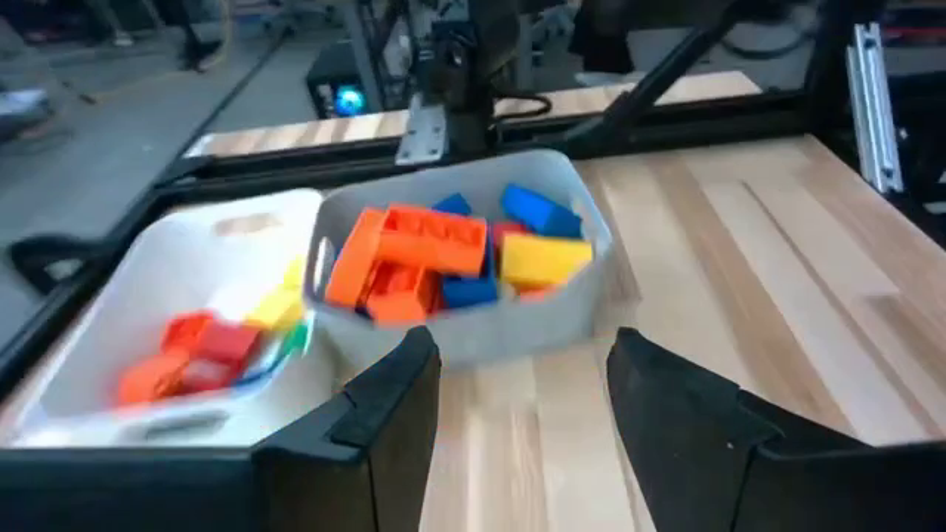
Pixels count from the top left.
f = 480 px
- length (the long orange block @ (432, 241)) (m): 0.066
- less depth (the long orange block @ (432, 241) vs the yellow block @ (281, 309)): long orange block
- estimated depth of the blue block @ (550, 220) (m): 0.345
